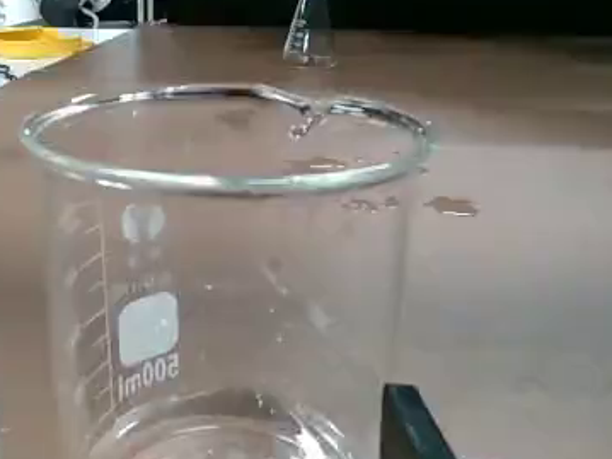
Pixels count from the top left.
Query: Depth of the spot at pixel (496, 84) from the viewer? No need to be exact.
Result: The camera is 90 cm from the spot at pixel (496, 84).
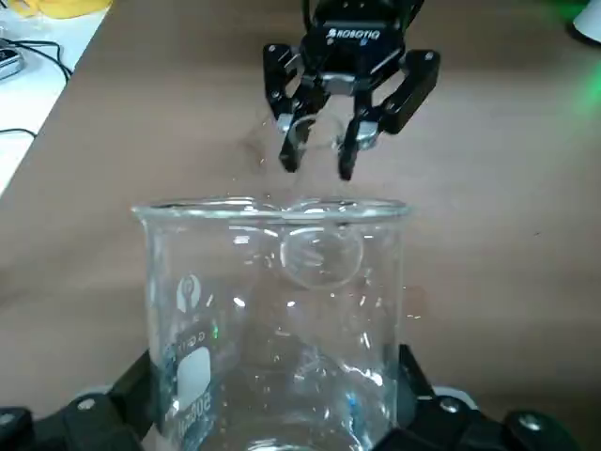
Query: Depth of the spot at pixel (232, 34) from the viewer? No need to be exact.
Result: The camera is 69 cm from the spot at pixel (232, 34).
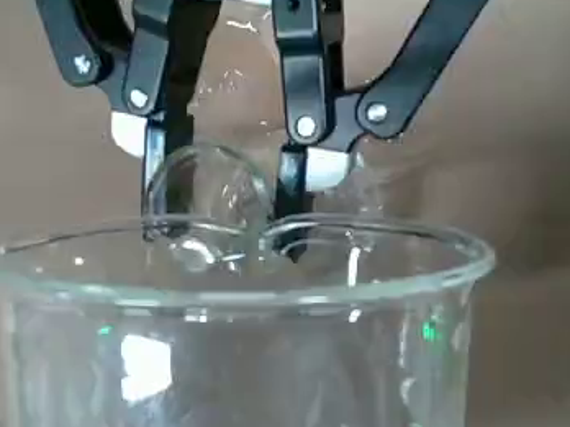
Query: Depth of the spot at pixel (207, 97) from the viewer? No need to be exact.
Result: The camera is 34 cm from the spot at pixel (207, 97).
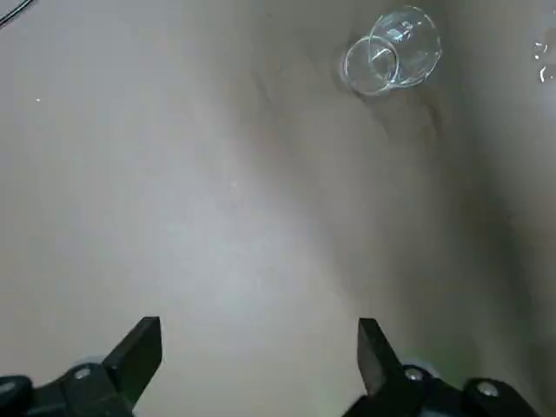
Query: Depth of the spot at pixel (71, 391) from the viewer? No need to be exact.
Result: The camera is 9 cm from the spot at pixel (71, 391).
